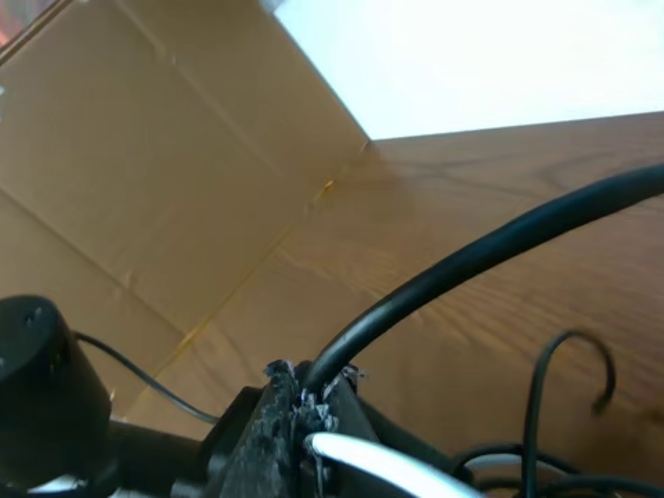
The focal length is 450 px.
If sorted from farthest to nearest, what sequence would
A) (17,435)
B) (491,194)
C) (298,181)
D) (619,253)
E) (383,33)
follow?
1. (298,181)
2. (383,33)
3. (491,194)
4. (619,253)
5. (17,435)

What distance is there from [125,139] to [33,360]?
753 mm

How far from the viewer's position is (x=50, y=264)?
78.3 centimetres

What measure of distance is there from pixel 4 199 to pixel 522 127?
856mm

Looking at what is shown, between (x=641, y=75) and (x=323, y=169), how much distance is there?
617 mm

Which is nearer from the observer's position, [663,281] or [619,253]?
[663,281]

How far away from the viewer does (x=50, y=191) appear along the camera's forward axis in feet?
2.500

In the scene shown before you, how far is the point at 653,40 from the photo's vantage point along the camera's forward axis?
0.478m

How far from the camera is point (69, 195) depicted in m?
0.778

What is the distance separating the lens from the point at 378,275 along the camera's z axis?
663 mm

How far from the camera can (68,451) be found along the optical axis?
173 mm

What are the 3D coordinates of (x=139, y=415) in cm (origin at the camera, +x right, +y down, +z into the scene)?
(-37.6, 32.5, 84.8)

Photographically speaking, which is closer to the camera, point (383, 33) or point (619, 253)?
point (619, 253)

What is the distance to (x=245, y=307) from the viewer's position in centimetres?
86.9

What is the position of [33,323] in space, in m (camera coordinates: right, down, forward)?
(-0.117, 0.029, 0.167)

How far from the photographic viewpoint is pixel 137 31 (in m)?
0.793

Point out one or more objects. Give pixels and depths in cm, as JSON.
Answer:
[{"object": "cardboard box", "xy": [139, 181], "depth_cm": 83.2}]

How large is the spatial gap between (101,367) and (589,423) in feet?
2.741
